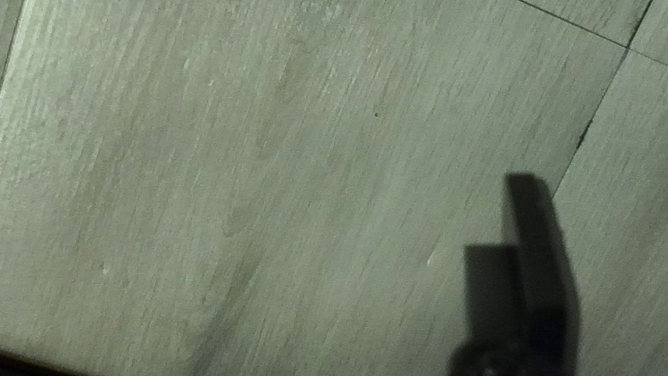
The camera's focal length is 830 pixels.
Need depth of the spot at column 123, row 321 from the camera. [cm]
51.9cm.
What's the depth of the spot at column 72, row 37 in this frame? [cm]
46.1cm.
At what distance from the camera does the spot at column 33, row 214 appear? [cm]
49.6cm.
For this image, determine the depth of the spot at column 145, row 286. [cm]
51.0cm.
